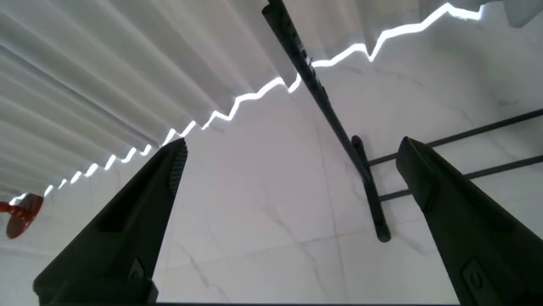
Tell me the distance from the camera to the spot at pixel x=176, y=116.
Estimated at 5 feet.

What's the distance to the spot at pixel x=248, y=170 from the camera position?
4 feet, roughly.

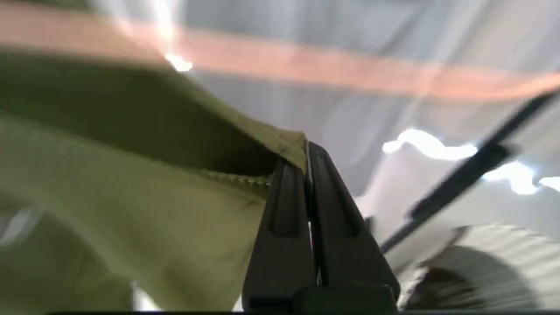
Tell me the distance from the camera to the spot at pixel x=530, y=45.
Estimated at 3 feet.

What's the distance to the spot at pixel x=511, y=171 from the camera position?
4 feet, roughly.

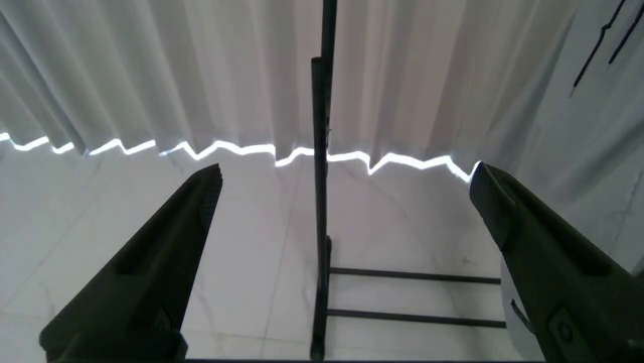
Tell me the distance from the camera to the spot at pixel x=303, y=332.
Estimated at 3 feet.

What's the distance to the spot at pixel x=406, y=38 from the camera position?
4 feet, roughly.

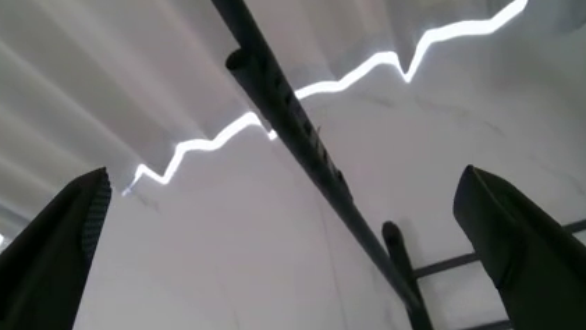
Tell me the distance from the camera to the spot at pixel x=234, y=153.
Estimated at 5 feet.

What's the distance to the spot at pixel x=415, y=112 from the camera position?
4 feet, roughly.

